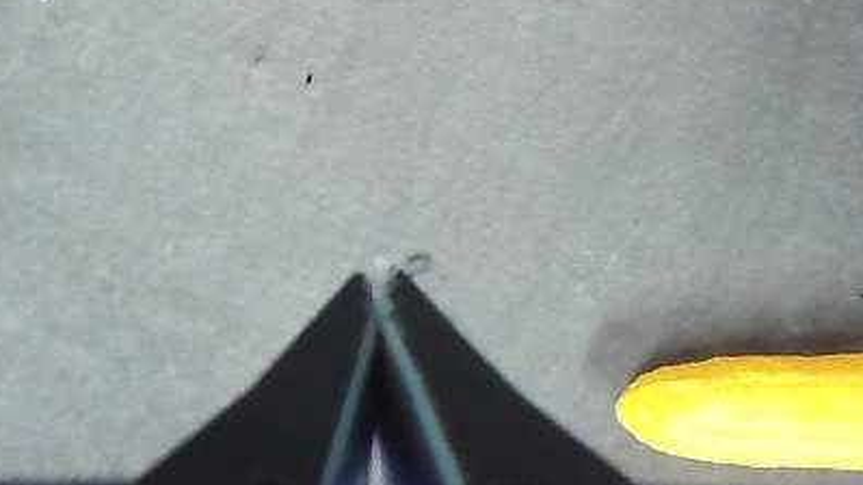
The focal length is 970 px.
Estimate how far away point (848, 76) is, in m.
0.416
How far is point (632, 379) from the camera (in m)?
0.401
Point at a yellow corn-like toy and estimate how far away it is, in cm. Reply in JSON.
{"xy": [803, 414], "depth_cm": 35.7}
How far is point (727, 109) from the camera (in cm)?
41.6
